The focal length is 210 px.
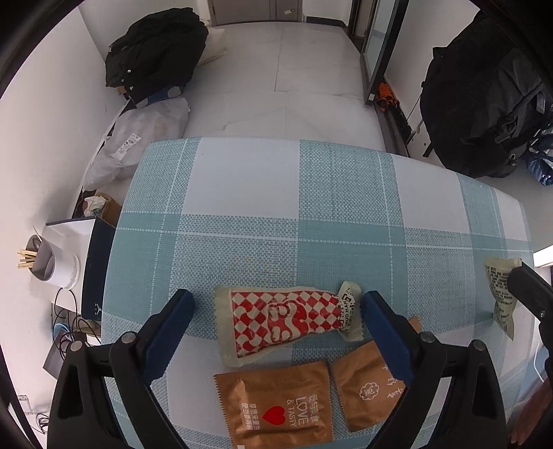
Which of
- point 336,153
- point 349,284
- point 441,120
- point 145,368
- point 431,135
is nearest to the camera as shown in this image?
point 145,368

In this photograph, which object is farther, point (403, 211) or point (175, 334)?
point (403, 211)

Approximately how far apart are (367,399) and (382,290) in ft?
0.228

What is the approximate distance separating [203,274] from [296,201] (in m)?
0.070

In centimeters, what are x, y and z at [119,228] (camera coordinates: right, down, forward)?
(-11.5, -0.5, 12.6)

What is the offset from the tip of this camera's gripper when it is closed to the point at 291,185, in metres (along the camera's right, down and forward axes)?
(0.010, -0.066, 0.002)

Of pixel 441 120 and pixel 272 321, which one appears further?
pixel 441 120

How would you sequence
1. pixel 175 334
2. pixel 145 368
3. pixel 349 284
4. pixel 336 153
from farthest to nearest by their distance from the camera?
1. pixel 336 153
2. pixel 349 284
3. pixel 175 334
4. pixel 145 368

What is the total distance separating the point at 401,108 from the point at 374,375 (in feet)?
3.095

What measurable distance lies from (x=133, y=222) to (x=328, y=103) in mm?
881

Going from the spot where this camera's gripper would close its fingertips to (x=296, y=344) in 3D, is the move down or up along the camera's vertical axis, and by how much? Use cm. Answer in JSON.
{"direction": "down", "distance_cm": 2.5}

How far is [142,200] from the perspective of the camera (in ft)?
0.432

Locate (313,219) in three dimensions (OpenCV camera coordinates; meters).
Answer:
(0.022, -0.010, 0.126)

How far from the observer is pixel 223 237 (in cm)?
12.3

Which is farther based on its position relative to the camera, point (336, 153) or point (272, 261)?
point (336, 153)

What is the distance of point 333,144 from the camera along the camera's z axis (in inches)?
5.56

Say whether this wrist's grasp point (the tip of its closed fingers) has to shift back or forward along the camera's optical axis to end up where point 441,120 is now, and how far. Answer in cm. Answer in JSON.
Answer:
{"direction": "forward", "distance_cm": 16.2}

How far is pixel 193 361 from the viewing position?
0.333ft

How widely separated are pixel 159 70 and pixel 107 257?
25.34 inches

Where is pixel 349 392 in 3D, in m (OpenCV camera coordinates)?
(0.042, 0.090, 0.092)

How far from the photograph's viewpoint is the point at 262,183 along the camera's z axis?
133 mm

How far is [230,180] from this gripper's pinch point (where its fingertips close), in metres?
0.077

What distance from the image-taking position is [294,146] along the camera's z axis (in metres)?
0.141

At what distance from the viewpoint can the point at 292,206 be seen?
12.8 cm

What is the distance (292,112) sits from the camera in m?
0.723

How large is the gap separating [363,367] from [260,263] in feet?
0.284

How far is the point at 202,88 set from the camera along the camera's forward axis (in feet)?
2.603
